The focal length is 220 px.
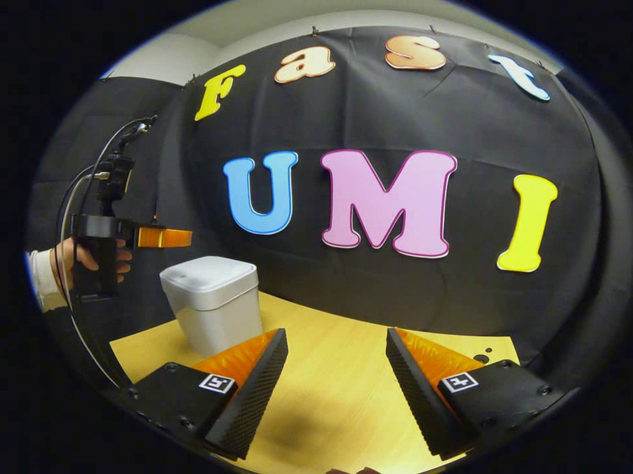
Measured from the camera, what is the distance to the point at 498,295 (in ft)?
1.324

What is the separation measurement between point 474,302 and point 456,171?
0.411 meters

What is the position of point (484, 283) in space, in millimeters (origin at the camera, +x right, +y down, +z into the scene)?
(447, 140, 421)

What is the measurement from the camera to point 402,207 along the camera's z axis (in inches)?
18.80

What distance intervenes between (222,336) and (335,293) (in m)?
0.383

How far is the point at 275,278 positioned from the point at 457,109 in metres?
0.848

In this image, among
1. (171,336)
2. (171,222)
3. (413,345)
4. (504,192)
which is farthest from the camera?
(171,222)

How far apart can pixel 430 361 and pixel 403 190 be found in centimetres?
46.0

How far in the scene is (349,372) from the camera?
1.435 feet

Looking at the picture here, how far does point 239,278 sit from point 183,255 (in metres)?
0.560

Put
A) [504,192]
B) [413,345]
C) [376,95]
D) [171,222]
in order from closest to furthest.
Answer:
[413,345] → [504,192] → [376,95] → [171,222]

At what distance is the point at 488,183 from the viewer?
1.197ft

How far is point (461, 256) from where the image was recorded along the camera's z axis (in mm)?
439

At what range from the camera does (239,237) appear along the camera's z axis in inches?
30.00

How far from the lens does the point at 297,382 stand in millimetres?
408

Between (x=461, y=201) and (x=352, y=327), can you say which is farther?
(x=352, y=327)

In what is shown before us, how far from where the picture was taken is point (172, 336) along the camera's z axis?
20.57 inches

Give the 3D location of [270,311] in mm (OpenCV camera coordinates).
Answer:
(-174, 311, 723)

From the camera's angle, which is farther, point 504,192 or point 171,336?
point 171,336

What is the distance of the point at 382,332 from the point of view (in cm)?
58.4

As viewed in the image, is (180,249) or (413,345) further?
(180,249)

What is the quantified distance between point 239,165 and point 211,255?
47.5cm

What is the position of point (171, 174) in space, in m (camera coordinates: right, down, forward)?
(-0.633, -0.306, 0.720)
